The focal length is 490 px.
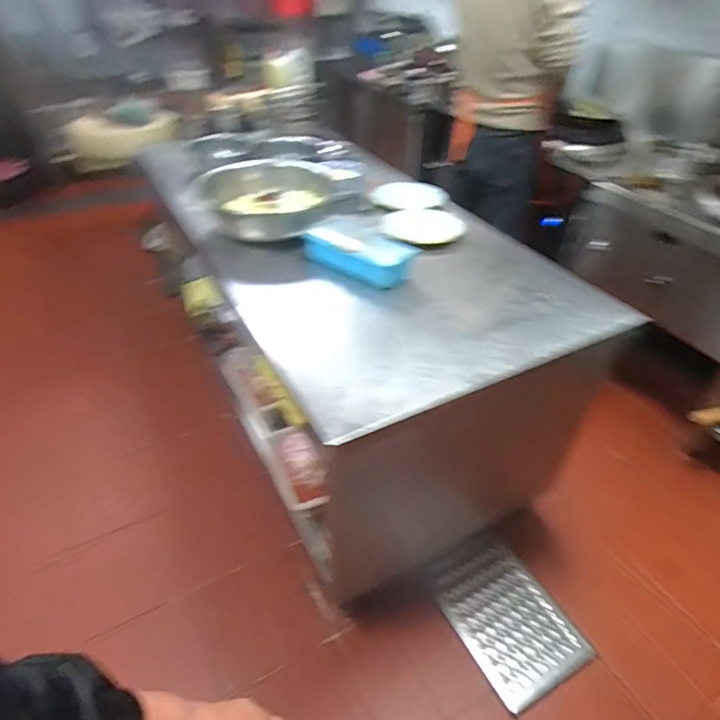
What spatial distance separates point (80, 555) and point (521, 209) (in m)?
1.962

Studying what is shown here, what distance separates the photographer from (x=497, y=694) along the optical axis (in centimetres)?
120.3

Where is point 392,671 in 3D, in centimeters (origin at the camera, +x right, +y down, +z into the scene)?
(8.2, 79.2, 124.6)

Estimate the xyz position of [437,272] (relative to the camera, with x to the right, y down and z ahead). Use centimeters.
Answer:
(20.0, -22.7, 126.0)

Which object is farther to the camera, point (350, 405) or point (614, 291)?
point (614, 291)

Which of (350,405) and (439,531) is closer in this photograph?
(350,405)

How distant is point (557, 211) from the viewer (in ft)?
6.338

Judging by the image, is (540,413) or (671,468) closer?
(540,413)

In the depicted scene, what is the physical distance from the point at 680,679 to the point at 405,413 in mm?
1152

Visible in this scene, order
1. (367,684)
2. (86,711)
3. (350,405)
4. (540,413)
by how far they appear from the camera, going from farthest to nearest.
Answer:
(540,413), (367,684), (350,405), (86,711)

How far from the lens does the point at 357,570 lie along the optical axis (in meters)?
1.366

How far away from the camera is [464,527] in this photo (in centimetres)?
145.0

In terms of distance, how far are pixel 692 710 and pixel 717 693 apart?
3.02 inches

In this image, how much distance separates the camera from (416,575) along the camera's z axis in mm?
1393

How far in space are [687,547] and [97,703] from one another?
164.8 centimetres

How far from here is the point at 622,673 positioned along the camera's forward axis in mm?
1331

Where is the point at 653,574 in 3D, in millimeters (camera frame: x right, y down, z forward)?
(865, 633, 1430)

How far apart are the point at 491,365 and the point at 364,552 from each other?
2.387ft

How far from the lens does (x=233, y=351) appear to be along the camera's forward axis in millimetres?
1607

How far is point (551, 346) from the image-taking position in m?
1.009

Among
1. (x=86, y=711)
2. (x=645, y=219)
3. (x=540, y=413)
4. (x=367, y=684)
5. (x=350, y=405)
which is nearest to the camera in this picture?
(x=86, y=711)

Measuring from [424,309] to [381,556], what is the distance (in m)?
0.724

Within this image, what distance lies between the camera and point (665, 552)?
146.1 centimetres
